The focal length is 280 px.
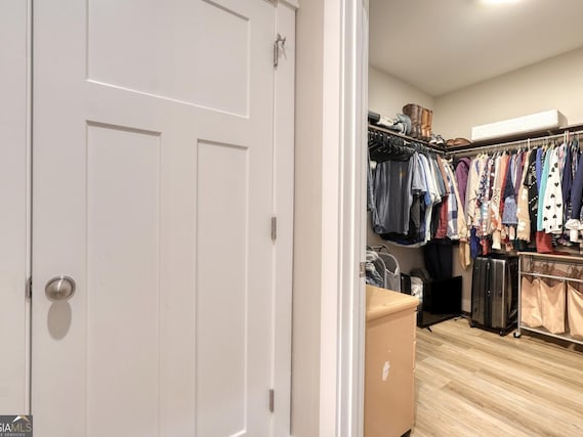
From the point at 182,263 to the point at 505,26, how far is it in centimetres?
293

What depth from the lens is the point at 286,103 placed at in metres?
1.20

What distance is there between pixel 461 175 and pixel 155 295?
3.18 m

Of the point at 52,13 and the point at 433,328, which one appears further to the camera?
the point at 433,328

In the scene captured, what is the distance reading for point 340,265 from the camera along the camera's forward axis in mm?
1035

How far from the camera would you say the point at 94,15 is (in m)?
0.81

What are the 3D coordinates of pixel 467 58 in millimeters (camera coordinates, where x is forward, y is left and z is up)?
(2653, -1688, 1529)

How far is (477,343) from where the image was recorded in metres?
2.49

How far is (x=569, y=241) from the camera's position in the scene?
2.33 metres

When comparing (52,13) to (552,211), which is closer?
(52,13)

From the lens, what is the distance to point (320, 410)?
3.62 ft

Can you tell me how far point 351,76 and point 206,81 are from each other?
0.53 meters

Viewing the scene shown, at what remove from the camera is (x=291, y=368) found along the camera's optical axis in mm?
1249

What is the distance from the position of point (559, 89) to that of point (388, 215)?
1988 mm

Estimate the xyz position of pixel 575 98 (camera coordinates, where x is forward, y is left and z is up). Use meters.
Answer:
(2.52, -2.60, 1.10)

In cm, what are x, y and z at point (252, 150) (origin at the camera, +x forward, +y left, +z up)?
(111, 15, 27)

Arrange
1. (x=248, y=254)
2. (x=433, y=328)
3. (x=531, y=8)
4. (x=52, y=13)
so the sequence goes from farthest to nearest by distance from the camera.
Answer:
1. (x=433, y=328)
2. (x=531, y=8)
3. (x=248, y=254)
4. (x=52, y=13)

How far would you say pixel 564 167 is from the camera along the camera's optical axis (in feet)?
7.63

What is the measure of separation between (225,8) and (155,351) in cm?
124

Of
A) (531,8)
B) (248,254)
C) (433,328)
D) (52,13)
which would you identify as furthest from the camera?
(433,328)

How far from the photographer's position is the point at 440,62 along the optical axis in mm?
2733

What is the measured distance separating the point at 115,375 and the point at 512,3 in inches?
121

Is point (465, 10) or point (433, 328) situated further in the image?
point (433, 328)
